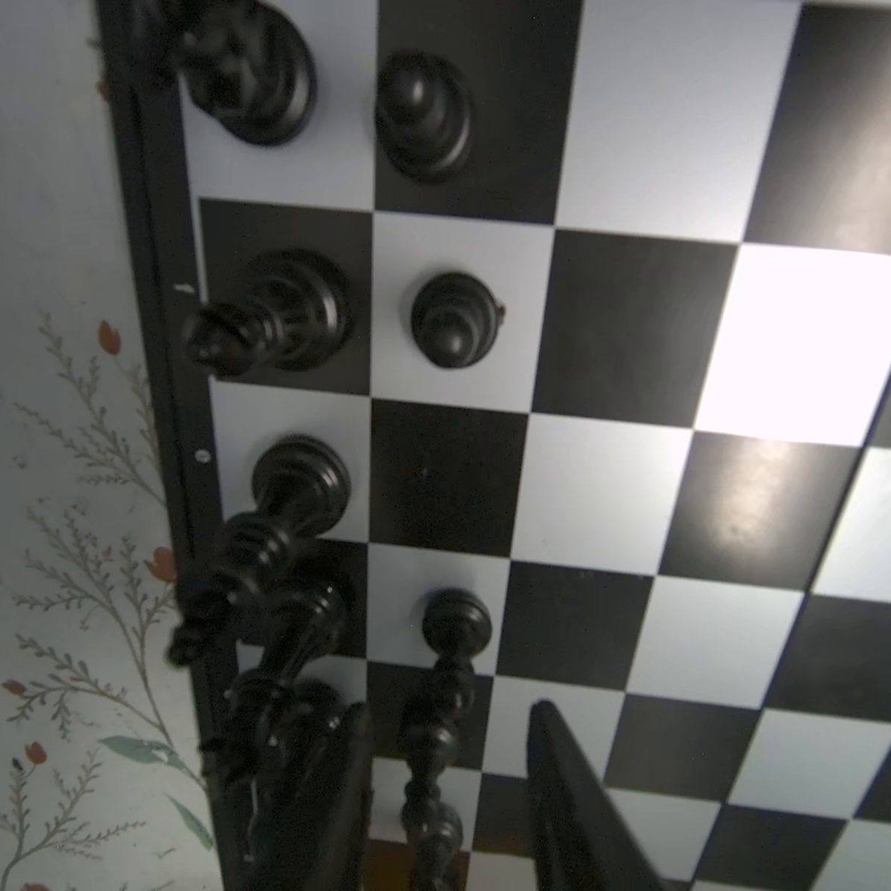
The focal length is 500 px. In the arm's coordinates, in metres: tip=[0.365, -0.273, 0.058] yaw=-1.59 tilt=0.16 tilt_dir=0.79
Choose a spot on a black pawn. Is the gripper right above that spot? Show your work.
Black pawn: pixel (436, 756)
Spot straight below the gripper: (453, 654)
Offset right in the image: about -0.003 m
Offset up in the image: about -0.029 m
Image right, in the arm's axes = (cos(yaw), sin(yaw)) = (cos(-1.59), sin(-1.59)) = (-0.019, -1.000)
Image up, in the arm's axes = (-sin(yaw), cos(yaw)) = (1.000, -0.019)
Move = offset right * image right + offset up * image up = -0.003 * (-0.019, -1.000) + (-0.029) * (1.000, -0.019) = (-0.029, 0.004) m
Target = tip + move = (0.365, -0.273) + (-0.029, 0.004) = (0.336, -0.269) m
Length of the move = sqrt((-0.029)^2 + 0.004^2) = 0.029 m
Lined up (within 0.02 m)? 0.029 >= 0.02, so no
